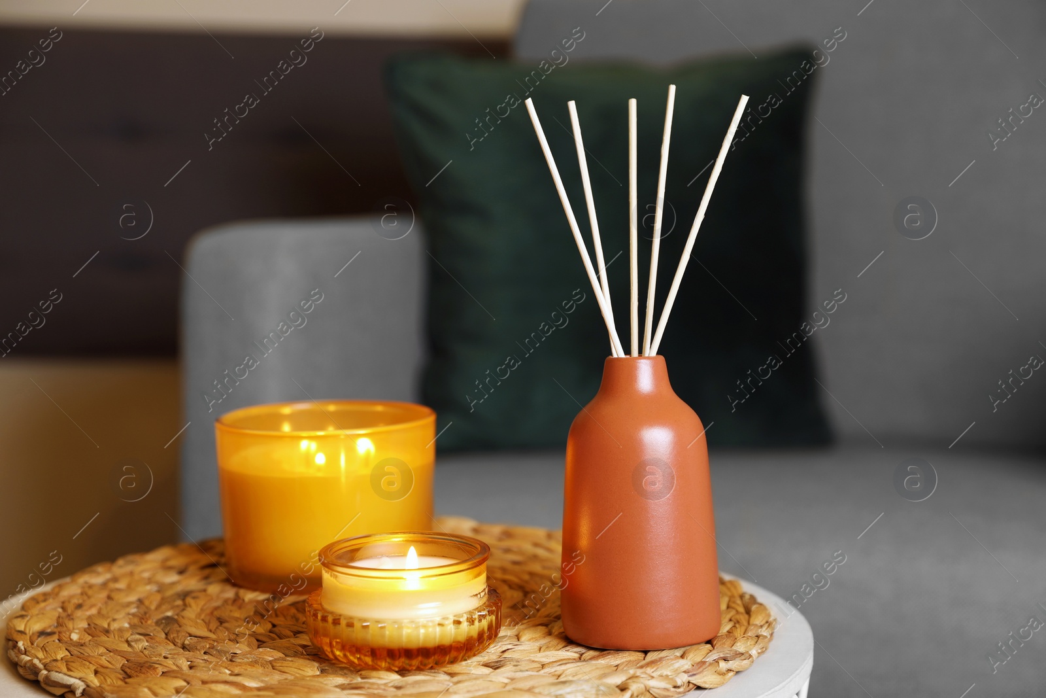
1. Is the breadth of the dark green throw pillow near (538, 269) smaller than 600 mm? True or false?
true
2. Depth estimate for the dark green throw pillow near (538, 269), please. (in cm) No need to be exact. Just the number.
125
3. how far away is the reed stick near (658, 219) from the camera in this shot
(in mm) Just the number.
732
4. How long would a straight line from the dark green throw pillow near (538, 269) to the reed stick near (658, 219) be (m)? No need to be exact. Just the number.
0.53
